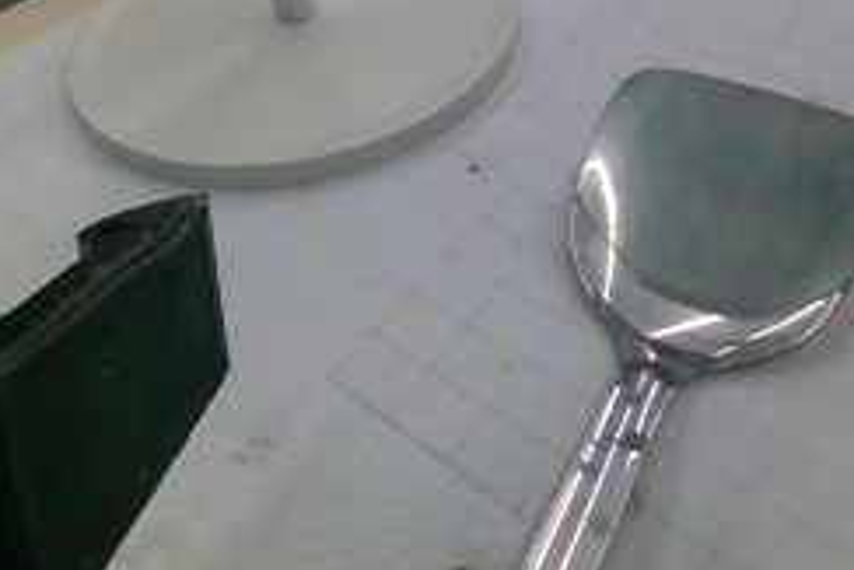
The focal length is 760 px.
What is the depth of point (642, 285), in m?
0.247
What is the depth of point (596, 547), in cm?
19.5
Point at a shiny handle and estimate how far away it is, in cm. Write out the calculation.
Pixel: (572, 543)
Edges: (564, 479), (625, 505)
Span in pixels = sqrt((625 - 564)**2 + (505 - 479)**2) = 66 px
Actual span ~ 1.8 cm
Distance from the camera = focal length * actual span / span in pixels = 760 * 1.8 / 66 = 20.7 cm
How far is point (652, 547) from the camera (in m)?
0.195
